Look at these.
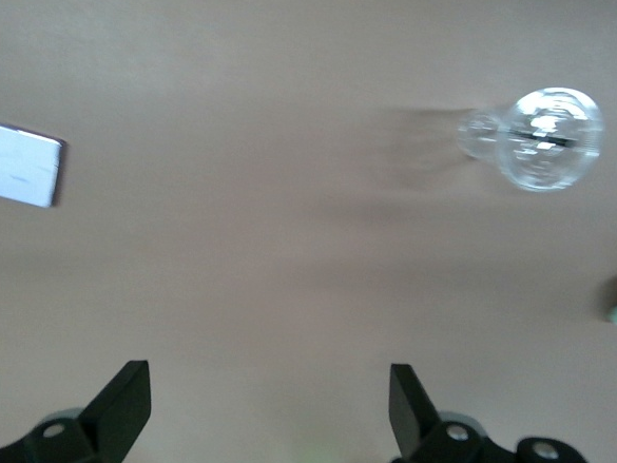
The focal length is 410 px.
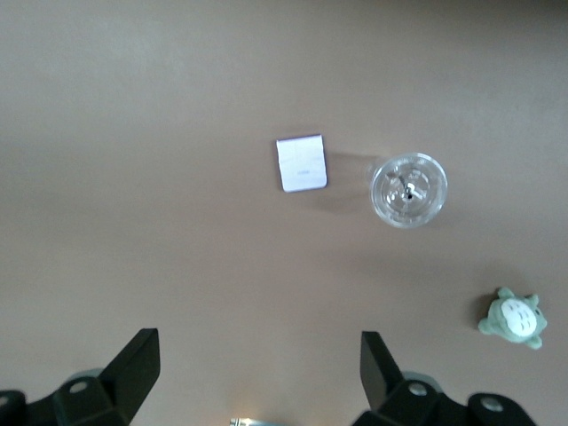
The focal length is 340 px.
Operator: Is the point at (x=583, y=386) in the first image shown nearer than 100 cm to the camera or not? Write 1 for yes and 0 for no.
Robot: 1
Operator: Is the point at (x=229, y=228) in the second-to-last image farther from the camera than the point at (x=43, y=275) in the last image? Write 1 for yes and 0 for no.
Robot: 0
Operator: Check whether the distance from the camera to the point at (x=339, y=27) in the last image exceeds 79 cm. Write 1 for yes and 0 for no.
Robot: 0
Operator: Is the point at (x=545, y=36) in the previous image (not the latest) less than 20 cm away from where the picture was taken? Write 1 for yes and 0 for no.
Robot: 0
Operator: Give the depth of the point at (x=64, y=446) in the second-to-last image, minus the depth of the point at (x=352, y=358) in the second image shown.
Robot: -57.6 cm.
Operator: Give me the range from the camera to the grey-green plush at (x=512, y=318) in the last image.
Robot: About 57.9 cm.
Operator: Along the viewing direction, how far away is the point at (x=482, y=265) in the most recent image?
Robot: About 62.2 cm.
